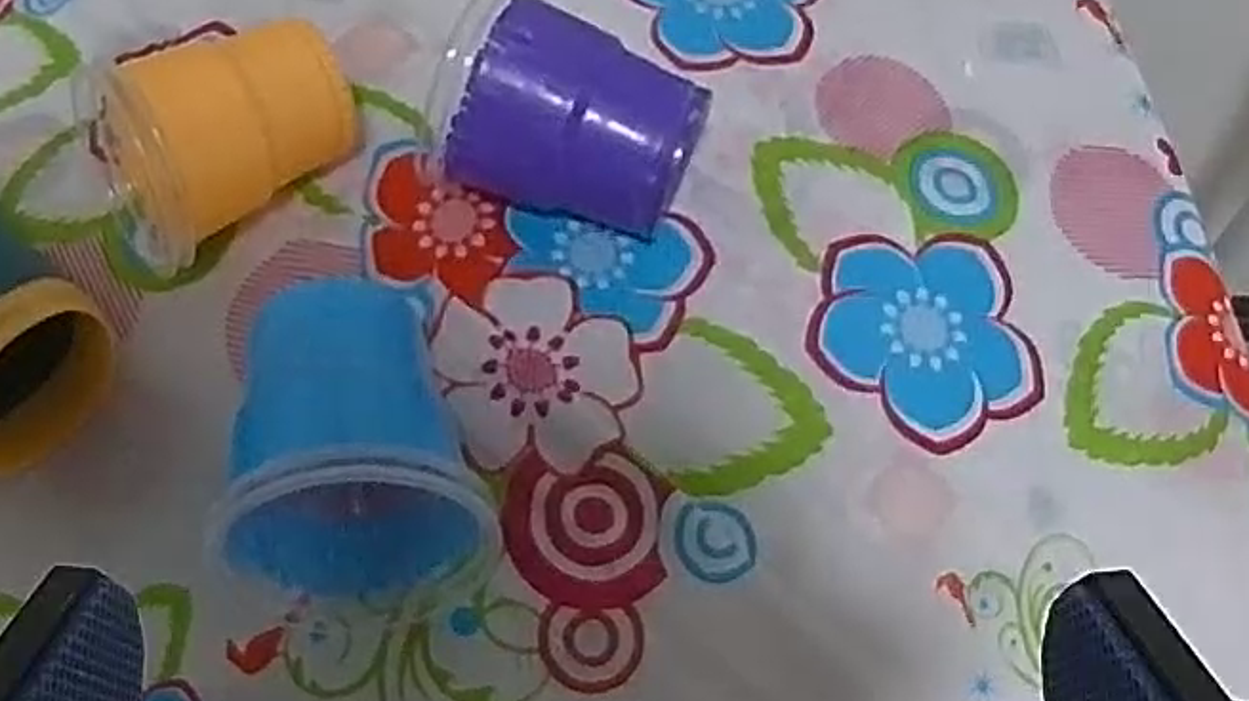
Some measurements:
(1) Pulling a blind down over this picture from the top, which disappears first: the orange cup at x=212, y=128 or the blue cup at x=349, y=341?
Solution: the orange cup
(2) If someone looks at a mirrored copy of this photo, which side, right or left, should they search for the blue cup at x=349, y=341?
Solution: right
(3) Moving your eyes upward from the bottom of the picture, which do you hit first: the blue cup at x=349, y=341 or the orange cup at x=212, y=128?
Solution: the blue cup
